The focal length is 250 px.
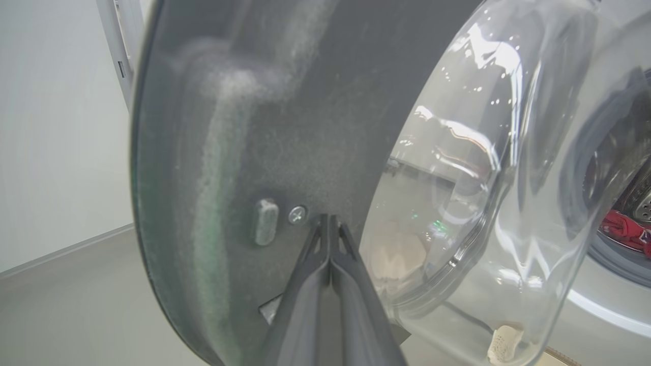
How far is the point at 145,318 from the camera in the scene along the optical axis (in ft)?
1.692

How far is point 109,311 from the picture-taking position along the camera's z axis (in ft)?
1.714

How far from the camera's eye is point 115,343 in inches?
18.35

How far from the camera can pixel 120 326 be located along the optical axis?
498 millimetres
